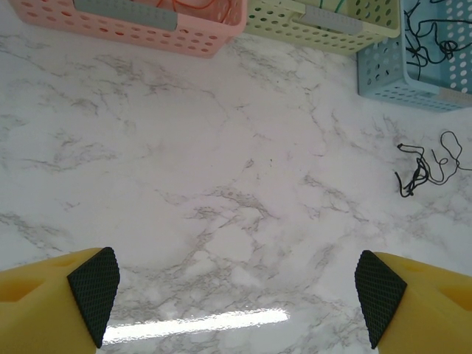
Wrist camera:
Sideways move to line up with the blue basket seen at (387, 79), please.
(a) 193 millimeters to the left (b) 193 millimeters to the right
b
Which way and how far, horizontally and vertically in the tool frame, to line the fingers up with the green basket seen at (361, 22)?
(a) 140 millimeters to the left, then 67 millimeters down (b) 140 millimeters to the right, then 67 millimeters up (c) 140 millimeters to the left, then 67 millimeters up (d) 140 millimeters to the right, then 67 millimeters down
b
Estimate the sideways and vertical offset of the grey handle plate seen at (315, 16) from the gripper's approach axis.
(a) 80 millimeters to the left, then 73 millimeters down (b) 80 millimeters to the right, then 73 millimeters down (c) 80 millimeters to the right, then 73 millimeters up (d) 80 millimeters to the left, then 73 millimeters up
c
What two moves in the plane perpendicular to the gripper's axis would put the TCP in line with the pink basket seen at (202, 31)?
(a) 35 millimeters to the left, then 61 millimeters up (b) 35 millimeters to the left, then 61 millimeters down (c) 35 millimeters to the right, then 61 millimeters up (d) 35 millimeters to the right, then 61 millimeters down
a
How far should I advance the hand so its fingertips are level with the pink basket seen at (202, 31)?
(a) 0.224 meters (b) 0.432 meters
a
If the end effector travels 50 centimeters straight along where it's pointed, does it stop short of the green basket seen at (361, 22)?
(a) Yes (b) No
b
